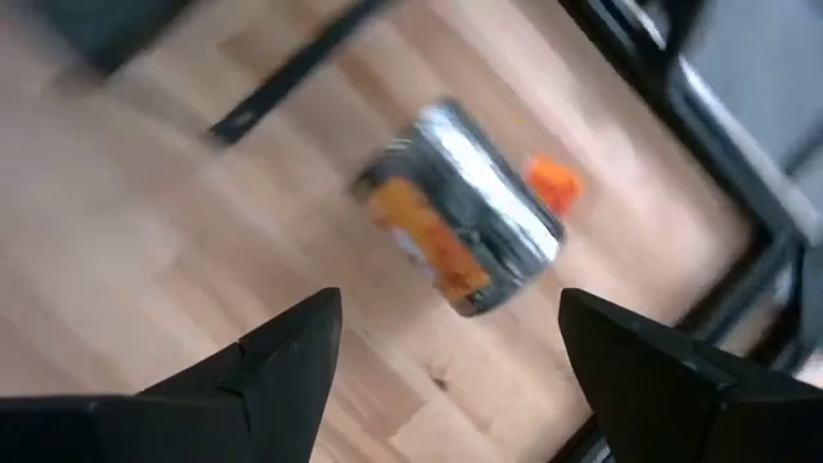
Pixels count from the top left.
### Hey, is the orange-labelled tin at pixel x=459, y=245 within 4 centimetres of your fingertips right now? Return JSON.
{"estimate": false}

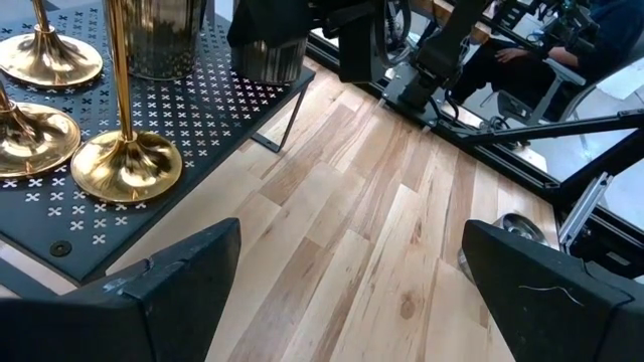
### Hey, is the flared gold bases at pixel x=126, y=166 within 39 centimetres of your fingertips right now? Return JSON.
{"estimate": true}

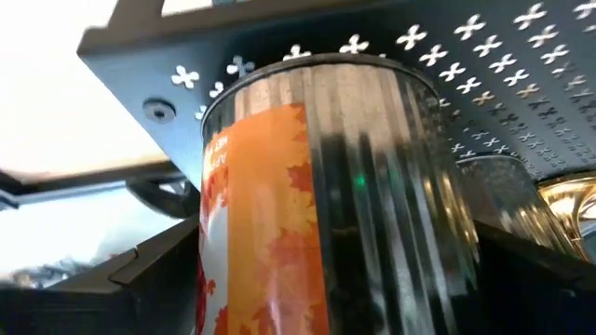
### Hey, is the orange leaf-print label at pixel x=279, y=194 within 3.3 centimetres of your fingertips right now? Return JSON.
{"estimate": false}

